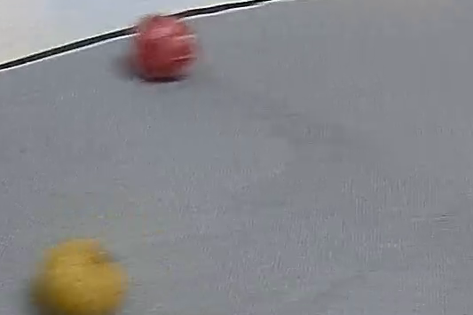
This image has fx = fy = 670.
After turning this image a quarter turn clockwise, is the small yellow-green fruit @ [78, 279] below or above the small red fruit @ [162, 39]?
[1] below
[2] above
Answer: 2
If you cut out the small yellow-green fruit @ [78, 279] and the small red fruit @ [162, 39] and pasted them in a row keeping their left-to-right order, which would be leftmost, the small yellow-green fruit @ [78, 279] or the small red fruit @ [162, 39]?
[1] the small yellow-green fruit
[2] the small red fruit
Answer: 1
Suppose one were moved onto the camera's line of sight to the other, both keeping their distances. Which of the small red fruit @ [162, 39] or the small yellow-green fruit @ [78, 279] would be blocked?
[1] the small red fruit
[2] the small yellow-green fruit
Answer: 1
